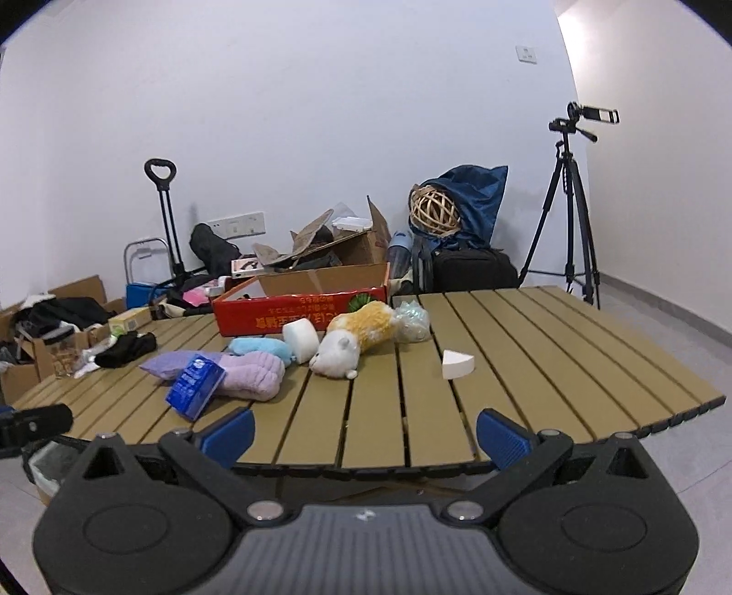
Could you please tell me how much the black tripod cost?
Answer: I'm sorry, but the tripod's price can't be told from the photo.
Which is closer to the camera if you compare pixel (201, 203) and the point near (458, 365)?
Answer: point near (458, 365)
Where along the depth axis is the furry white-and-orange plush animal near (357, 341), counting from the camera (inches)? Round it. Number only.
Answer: 18
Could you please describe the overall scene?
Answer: A slatted, tan-coloured table holds an assortment of items, including soft toys, a blue box and a red cardboard box. Behind it are a pale wall, bags, more cardboard and a black tripod. Dark gripper parts with blue pads are visible in the foreground.
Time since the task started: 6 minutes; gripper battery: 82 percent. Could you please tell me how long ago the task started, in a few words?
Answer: 6 minutes ago
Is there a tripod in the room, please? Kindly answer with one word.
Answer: Yes
